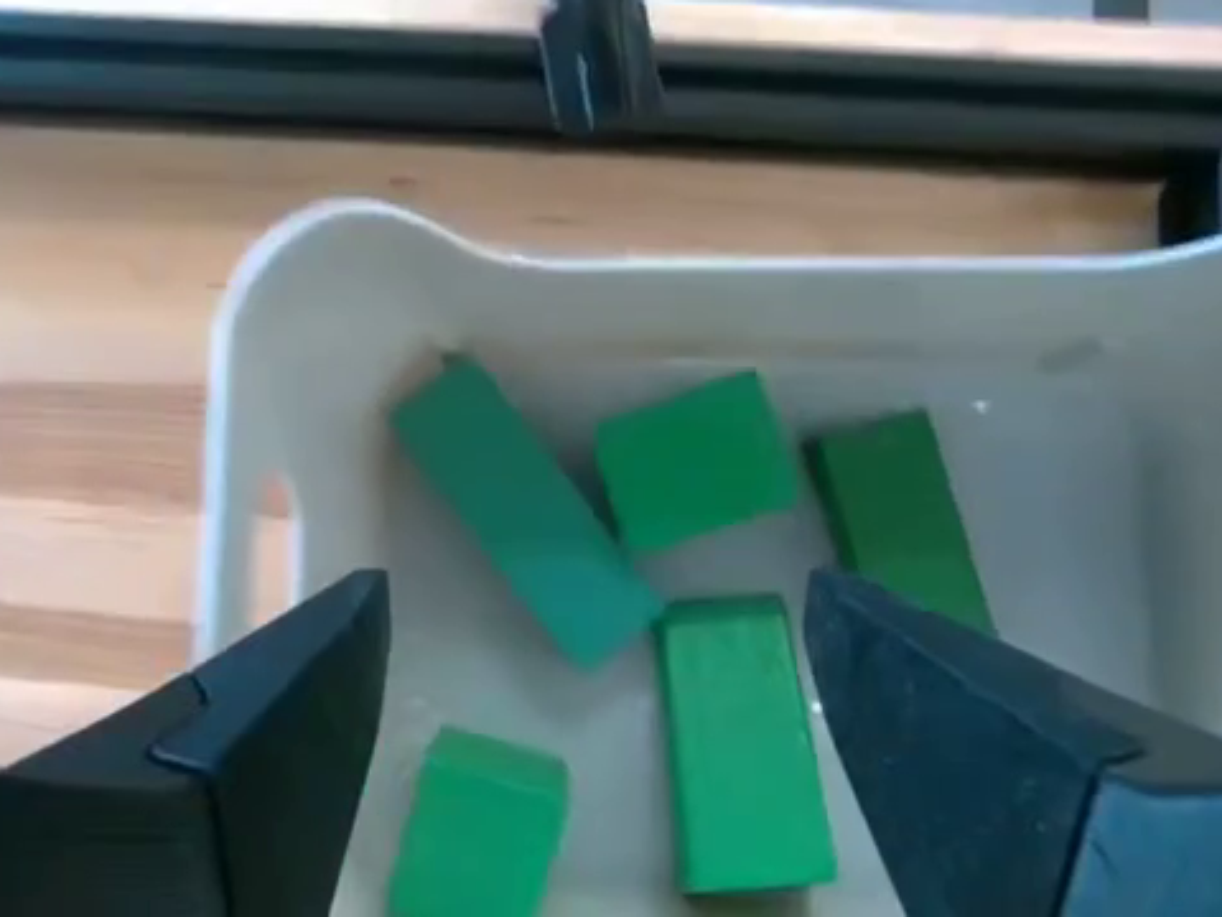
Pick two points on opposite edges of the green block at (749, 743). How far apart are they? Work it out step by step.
Real size: about 3.0 cm
Edges: (670, 751), (812, 737)
Size in pixels = sqrt((812 - 670)^2 + (751 - 737)^2) = 143 px
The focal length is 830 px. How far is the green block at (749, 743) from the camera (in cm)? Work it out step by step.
Distance = focal length * real size / size in pixels = 830 * 3.0 / 143 = 17.4 cm
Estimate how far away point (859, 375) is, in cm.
19.4
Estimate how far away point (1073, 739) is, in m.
0.063
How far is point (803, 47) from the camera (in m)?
0.195
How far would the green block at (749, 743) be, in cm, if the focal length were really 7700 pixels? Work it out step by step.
Distance = focal length * real size / size in pixels = 7700 * 3.0 / 143 = 161.5 cm
